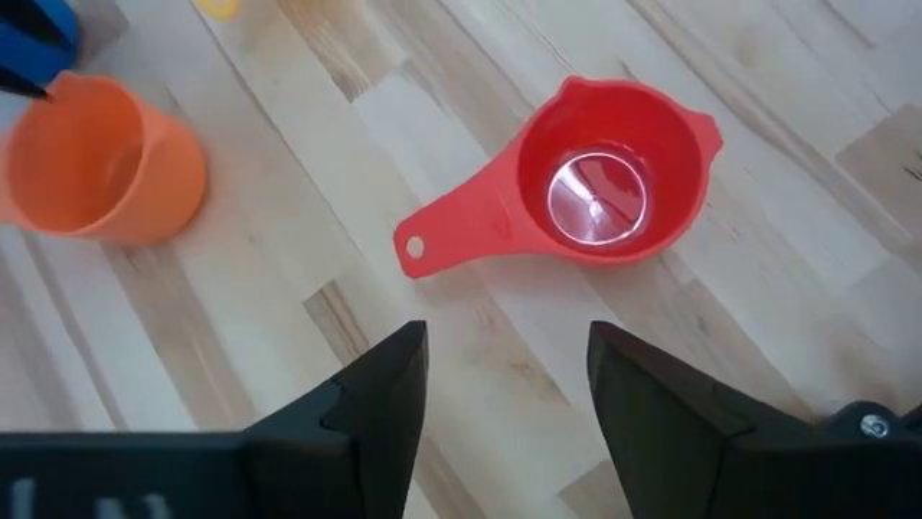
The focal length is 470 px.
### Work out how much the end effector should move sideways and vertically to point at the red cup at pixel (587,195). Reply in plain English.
The horizontal and vertical correction to target the red cup at pixel (587,195) is 5.0 cm right and 0.5 cm up.

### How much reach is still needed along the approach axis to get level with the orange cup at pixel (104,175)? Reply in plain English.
Depth-wise, along the approach, the orange cup at pixel (104,175) lies in front of the fingers by 18.6 cm.

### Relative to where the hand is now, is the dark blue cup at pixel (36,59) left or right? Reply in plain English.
With respect to the fingers, the dark blue cup at pixel (36,59) is located on the left.

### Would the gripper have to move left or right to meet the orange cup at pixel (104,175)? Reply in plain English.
In this image, the orange cup at pixel (104,175) sits on the gripper's left.

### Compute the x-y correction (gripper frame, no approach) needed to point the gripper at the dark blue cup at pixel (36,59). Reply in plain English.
Aligning the claw with the dark blue cup at pixel (36,59) in the gripper's own frame takes 27.6 cm left and 7.3 cm up.

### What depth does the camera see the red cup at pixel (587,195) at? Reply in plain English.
The estimated depth of the red cup at pixel (587,195) from the camera is 23.8 cm.

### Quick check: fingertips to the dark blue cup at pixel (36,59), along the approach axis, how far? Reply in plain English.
The forward offset of the dark blue cup at pixel (36,59) from the gripper's fingertips along the gripper's pointing direction is 21.5 cm.

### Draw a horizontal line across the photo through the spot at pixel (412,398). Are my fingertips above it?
Yes.

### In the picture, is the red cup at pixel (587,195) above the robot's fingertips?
Yes.

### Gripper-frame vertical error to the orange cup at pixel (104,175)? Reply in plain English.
To bring the jaws onto the orange cup at pixel (104,175) vertically in the wrist view, the gripper should travel 0.7 cm up.

